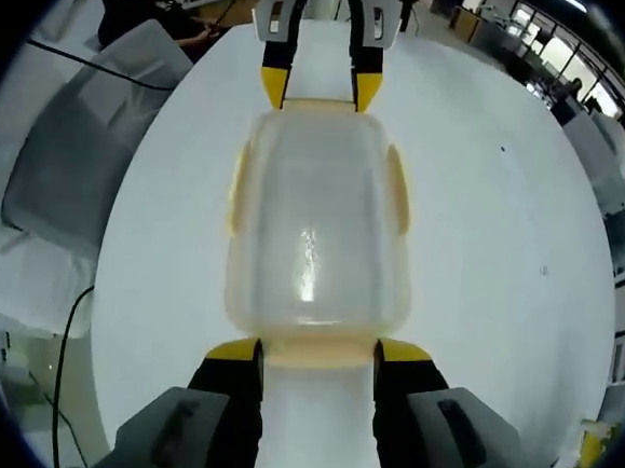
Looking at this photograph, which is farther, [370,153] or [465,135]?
[465,135]

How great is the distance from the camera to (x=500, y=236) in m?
0.213

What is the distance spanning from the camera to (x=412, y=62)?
1.158 feet

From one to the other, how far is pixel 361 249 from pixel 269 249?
7.4 cm

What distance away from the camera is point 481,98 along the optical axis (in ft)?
1.077

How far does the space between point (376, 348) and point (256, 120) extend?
0.281m

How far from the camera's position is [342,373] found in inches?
6.51

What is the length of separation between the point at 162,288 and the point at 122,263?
7.2cm

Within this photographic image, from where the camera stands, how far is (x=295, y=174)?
212mm

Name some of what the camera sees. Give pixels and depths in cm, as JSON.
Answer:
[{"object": "container", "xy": [316, 220], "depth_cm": 19.1}]

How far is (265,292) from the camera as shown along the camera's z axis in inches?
6.57

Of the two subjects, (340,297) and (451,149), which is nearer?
(340,297)

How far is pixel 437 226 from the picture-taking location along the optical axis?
0.703 ft

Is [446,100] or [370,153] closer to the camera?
[370,153]

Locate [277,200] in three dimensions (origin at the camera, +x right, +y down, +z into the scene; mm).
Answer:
(-31, -30, 200)

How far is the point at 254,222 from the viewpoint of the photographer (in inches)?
7.51

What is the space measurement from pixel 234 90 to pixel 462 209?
0.362 m

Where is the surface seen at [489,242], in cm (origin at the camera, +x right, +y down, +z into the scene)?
(20.7, 0.8, 21.0)
